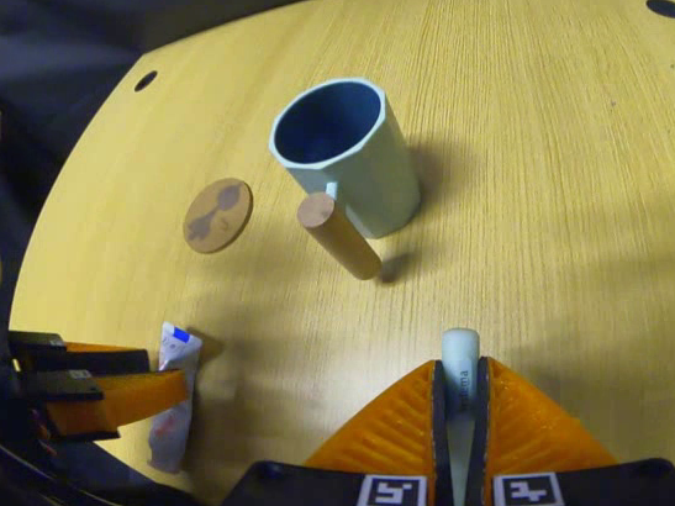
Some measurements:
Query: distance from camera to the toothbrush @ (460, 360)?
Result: 13.6 cm
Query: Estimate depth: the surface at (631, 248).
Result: 21.0 cm
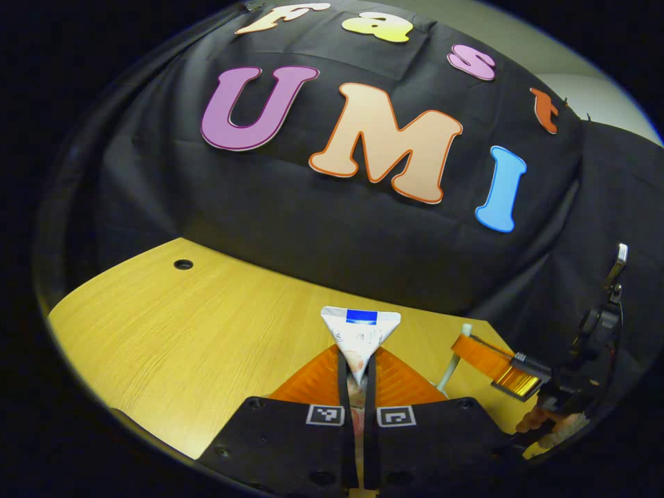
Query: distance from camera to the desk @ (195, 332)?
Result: 31.4 cm
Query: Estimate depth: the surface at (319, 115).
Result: 42.7 cm
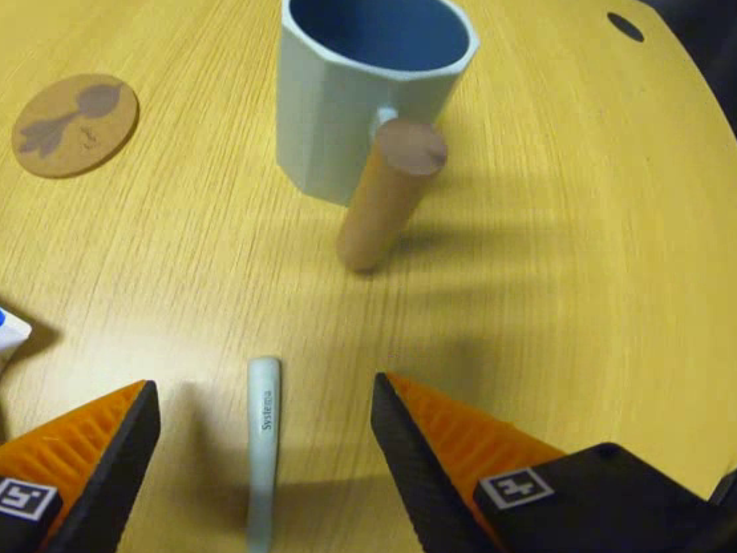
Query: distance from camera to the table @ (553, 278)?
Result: 22.9 cm
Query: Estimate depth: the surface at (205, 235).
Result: 19.5 cm
